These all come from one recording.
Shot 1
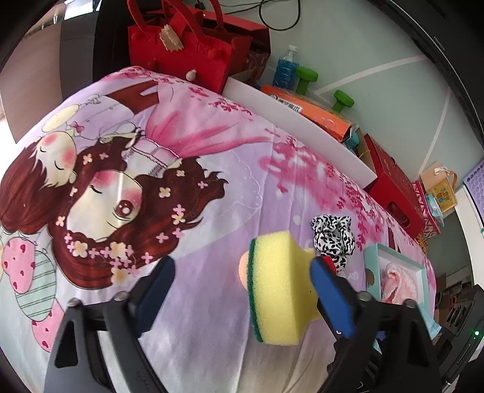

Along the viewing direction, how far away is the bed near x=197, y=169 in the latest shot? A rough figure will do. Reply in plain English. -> As far as I can tell, the bed near x=197, y=169 in the latest shot is 21cm from the camera.
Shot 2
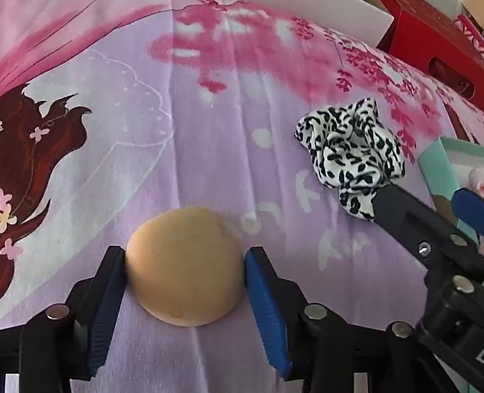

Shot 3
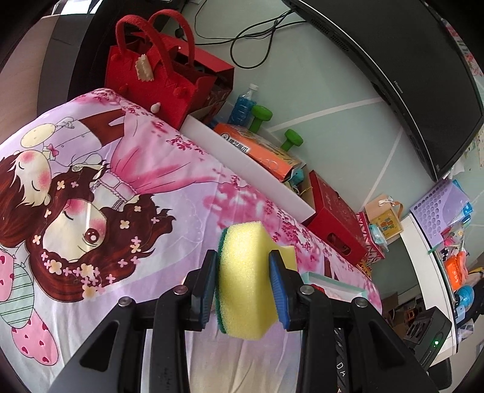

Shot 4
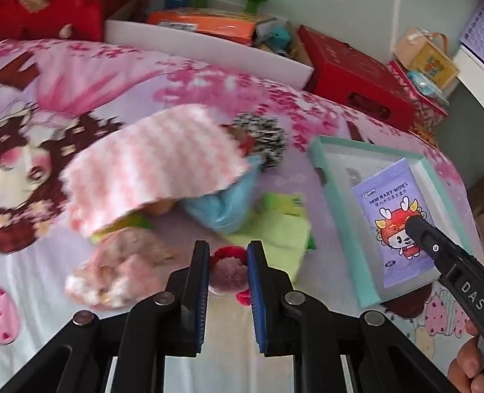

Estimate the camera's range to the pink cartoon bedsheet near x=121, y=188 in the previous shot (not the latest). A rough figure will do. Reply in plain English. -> The z-distance from the camera to the pink cartoon bedsheet near x=121, y=188 in the previous shot (not the latest) is 22cm.
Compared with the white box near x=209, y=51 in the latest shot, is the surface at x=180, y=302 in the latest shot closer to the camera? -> Yes
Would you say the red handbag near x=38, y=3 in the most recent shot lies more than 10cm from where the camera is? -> Yes
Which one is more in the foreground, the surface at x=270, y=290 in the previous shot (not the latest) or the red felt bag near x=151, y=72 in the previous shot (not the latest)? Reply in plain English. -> Of the surface at x=270, y=290 in the previous shot (not the latest) and the red felt bag near x=151, y=72 in the previous shot (not the latest), the one in front from the camera's view is the surface at x=270, y=290 in the previous shot (not the latest).
